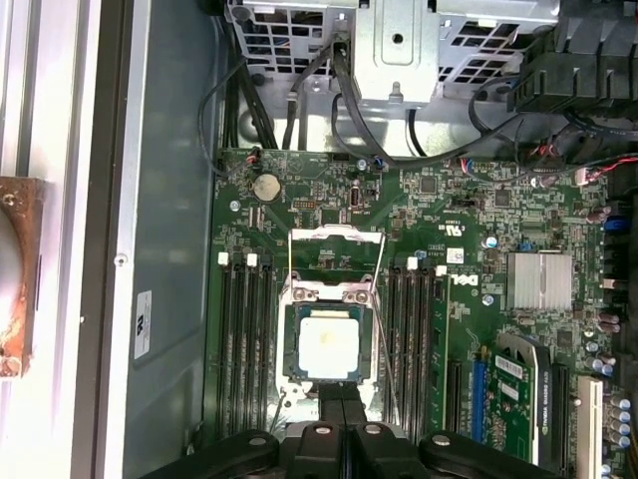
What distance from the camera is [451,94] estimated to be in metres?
0.320

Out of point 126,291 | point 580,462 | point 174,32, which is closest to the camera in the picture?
point 126,291

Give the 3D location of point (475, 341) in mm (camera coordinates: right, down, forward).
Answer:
(120, 74, 298)

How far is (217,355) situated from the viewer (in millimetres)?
291

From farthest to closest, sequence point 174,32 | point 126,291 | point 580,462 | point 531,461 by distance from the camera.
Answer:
point 580,462 → point 531,461 → point 174,32 → point 126,291

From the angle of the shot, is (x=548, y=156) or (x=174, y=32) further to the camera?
(x=548, y=156)

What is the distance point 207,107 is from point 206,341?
170mm

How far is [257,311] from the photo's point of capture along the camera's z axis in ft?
0.966

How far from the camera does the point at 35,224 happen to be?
1.010 feet

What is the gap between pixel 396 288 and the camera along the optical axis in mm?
294

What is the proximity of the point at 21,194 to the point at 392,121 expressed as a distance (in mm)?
297

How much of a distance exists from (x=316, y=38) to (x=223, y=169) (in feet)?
0.368

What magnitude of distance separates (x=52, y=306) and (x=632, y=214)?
449 mm

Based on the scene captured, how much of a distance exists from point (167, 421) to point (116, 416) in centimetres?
9.4

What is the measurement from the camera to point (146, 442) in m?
0.199

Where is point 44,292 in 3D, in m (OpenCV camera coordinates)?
(-0.218, 0.039, 0.313)

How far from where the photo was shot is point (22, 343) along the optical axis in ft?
0.991

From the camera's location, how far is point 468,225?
302mm

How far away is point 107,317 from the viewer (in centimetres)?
14.5

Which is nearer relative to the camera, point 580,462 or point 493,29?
point 493,29

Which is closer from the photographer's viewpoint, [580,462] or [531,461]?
[531,461]

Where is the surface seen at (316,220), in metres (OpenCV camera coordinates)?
(0.000, -0.018, 0.299)

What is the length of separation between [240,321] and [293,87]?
0.187 meters
